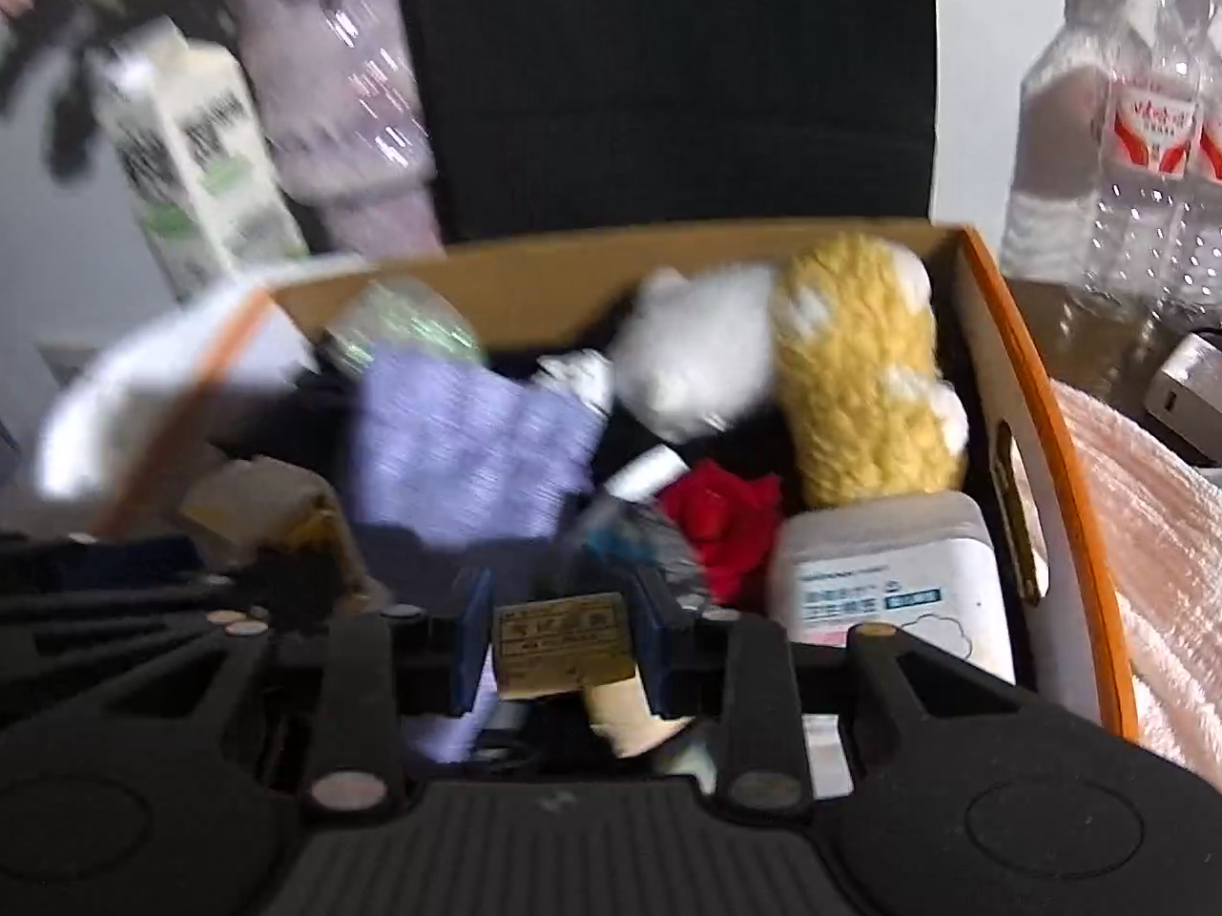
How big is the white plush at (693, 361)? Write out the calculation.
Physical size ≈ 5.7 cm
Edges: (693, 276), (693, 438)
Size in the image = 438 - 276 = 162 px
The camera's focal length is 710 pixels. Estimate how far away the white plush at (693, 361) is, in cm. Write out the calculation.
Distance from the camera = focal length · physical size / size in the image = 710 · 5.7 / 162 = 25.0 cm
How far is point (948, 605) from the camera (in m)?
0.148
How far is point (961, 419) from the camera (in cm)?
18.5
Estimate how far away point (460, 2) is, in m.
0.303
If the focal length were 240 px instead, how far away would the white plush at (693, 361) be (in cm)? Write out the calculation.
Distance from the camera = focal length · physical size / size in the image = 240 · 5.7 / 162 = 8.4 cm
